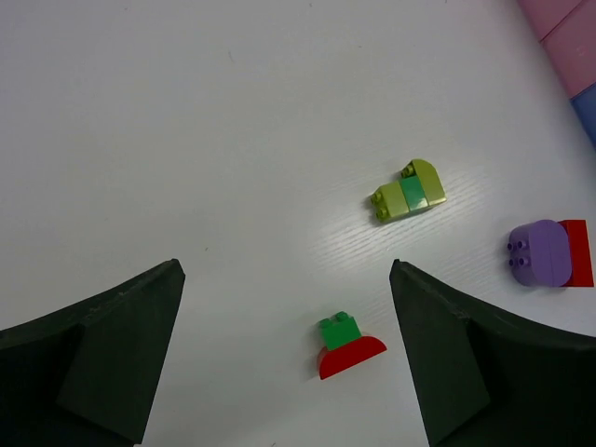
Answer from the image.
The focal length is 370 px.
1. Pick the green brick near (340, 330) as your reference: is the purple lego near (538, 244) to the left or to the right in the frame?
right
2. Which direction in the image, down or up, should the purple lego near (538, 244) be moved toward the green brick near (340, 330)?
down
